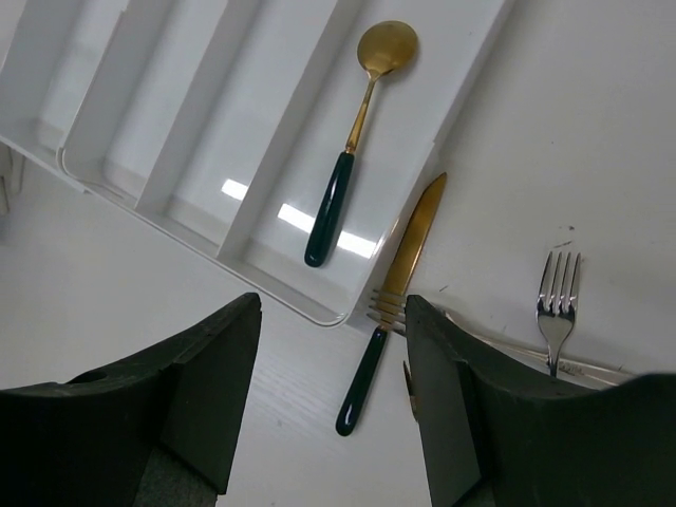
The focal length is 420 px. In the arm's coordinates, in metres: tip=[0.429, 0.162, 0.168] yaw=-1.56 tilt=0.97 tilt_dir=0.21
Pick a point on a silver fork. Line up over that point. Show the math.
Silver fork: pixel (560, 285)
Spot straight below the gripper: (399, 292)
Error right in the picture ≈ 0.102 m
Error up in the picture ≈ 0.005 m
Picture right, in the arm's axes = (cos(yaw), sin(yaw)) = (cos(-1.56), sin(-1.56)) = (0.011, -1.000)
Picture up, in the arm's axes = (-sin(yaw), cos(yaw)) = (1.000, 0.011)
Move = error right × picture right + error up × picture up = 0.102 × (0.011, -1.000) + 0.005 × (1.000, 0.011) = (0.006, -0.102) m
New position = tip + move = (0.429, 0.162) + (0.006, -0.102) = (0.435, 0.060) m
Length of the move = √(0.006² + (-0.102)²) = 0.102 m
Lined up before the move (within 0.02 m)? 0.102 ≥ 0.02, so no
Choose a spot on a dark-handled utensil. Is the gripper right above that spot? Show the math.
Dark-handled utensil: pixel (388, 298)
Spot straight below the gripper: (399, 292)
Error right in the picture ≈ -0.008 m
Error up in the picture ≈ -0.004 m
Picture right, in the arm's axes = (cos(yaw), sin(yaw)) = (cos(-1.56), sin(-1.56)) = (0.011, -1.000)
Picture up, in the arm's axes = (-sin(yaw), cos(yaw)) = (1.000, 0.011)
Move = error right × picture right + error up × picture up = -0.008 × (0.011, -1.000) + (-0.004) × (1.000, 0.011) = (-0.004, 0.008) m
New position = tip + move = (0.429, 0.162) + (-0.004, 0.008) = (0.425, 0.170) m
Length of the move = √((-0.004)² + 0.008²) = 0.009 m
Lined up (within 0.02 m)? 0.009 < 0.02, so yes
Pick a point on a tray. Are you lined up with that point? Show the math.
Tray: pixel (214, 139)
Spot straight below the gripper: (399, 292)
Error right in the picture ≈ -0.147 m
Error up in the picture ≈ 0.120 m
Picture right, in the arm's axes = (cos(yaw), sin(yaw)) = (cos(-1.56), sin(-1.56)) = (0.011, -1.000)
Picture up, in the arm's axes = (-sin(yaw), cos(yaw)) = (1.000, 0.011)
Move = error right × picture right + error up × picture up = -0.147 × (0.011, -1.000) + 0.120 × (1.000, 0.011) = (0.118, 0.148) m
New position = tip + move = (0.429, 0.162) + (0.118, 0.148) = (0.547, 0.310) m
Length of the move = √(0.118² + 0.148²) = 0.189 m
Lined up (within 0.02 m)? 0.189 ≥ 0.02, so no
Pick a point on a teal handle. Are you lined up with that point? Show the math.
Teal handle: pixel (322, 235)
Spot straight below the gripper: (399, 292)
Error right in the picture ≈ -0.052 m
Error up in the picture ≈ 0.040 m
Picture right, in the arm's axes = (cos(yaw), sin(yaw)) = (cos(-1.56), sin(-1.56)) = (0.011, -1.000)
Picture up, in the arm's axes = (-sin(yaw), cos(yaw)) = (1.000, 0.011)
Move = error right × picture right + error up × picture up = -0.052 × (0.011, -1.000) + 0.040 × (1.000, 0.011) = (0.039, 0.052) m
New position = tip + move = (0.429, 0.162) + (0.039, 0.052) = (0.468, 0.214) m
Length of the move = √(0.039² + 0.052²) = 0.065 m
Lined up (within 0.02 m)? 0.065 ≥ 0.02, so no
